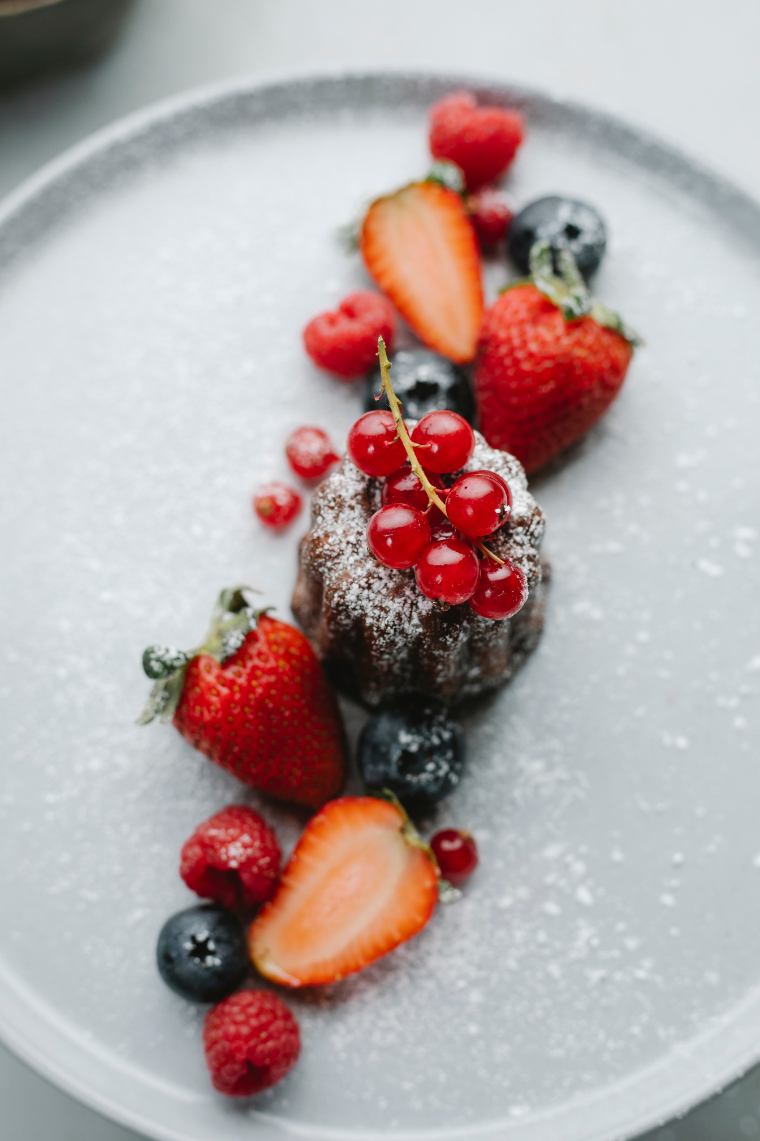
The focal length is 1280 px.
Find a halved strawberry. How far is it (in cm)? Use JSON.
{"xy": [344, 895], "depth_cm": 19.9}
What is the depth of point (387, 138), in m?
0.237
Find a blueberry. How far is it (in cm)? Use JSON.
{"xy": [413, 755], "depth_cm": 19.7}
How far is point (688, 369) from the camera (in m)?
0.227
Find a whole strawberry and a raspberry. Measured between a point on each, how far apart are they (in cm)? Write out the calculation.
Whole strawberry: pixel (547, 363), depth ≈ 20.5 cm
Raspberry: pixel (250, 1042), depth ≈ 19.2 cm
Difference across the image ≈ 11.4 cm
Depth difference = 20.5 − 19.2 = 1.3 cm
Total distance = √(difference across the image² + depth difference²) = √(11.4² + 1.3²) = 11.5 cm
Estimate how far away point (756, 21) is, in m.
0.259
